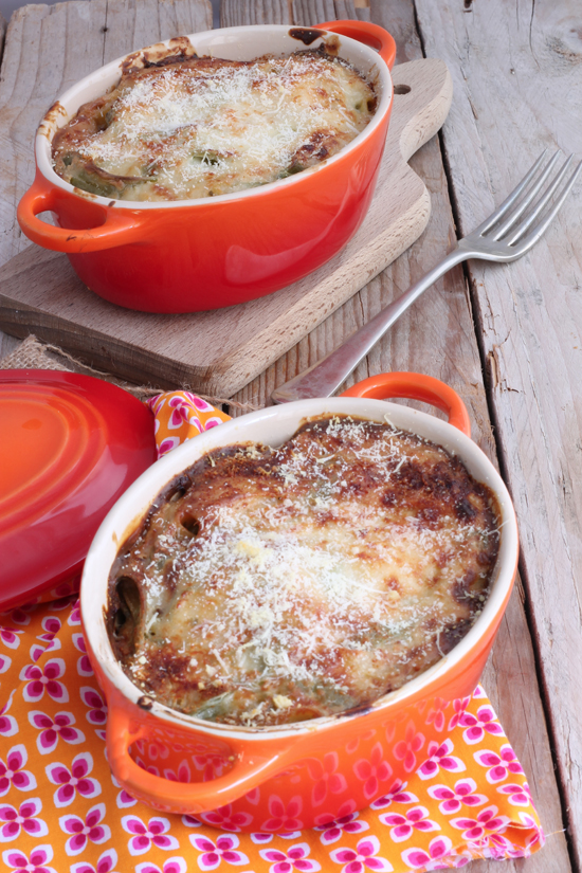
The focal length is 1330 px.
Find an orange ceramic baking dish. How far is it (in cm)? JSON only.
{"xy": [312, 745], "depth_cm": 37.4}
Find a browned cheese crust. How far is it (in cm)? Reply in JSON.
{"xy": [304, 576], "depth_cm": 41.9}
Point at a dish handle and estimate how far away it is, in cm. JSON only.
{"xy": [189, 792], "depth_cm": 36.3}
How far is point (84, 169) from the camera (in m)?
0.589
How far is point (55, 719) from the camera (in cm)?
45.1
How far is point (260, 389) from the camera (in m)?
0.608
